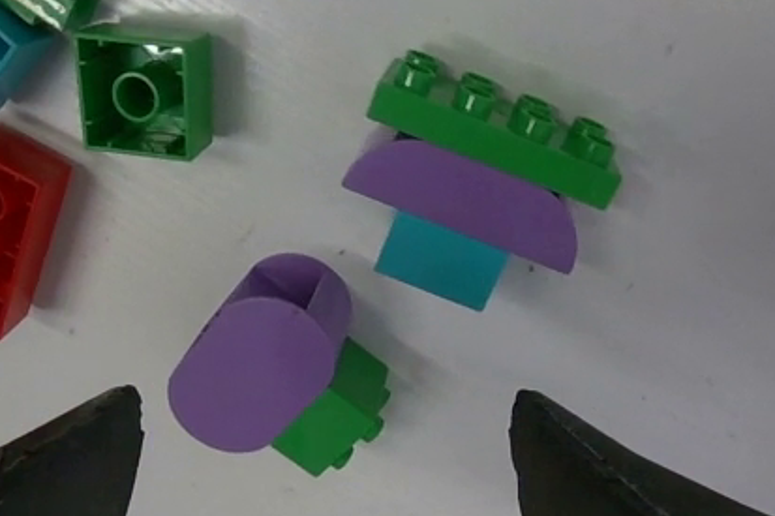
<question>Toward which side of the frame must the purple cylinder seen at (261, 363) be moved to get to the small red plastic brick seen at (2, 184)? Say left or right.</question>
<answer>left</answer>
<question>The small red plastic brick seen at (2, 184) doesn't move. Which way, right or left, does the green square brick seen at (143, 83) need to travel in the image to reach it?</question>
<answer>left</answer>
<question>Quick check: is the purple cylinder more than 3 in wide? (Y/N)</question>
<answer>N</answer>
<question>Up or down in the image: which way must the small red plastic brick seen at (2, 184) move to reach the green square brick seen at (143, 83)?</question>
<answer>up</answer>
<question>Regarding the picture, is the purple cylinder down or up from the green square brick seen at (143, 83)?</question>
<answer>down</answer>
